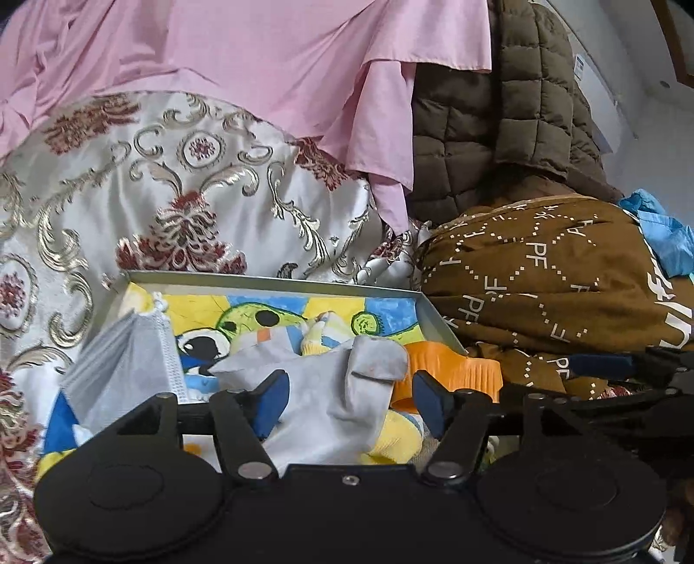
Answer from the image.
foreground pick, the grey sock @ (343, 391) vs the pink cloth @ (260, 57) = The grey sock.
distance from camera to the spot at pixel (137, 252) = 27.8 cm.
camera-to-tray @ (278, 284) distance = 33.4 cm.
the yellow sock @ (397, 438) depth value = 19.1 cm.
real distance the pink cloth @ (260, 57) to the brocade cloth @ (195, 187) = 49.1 cm.
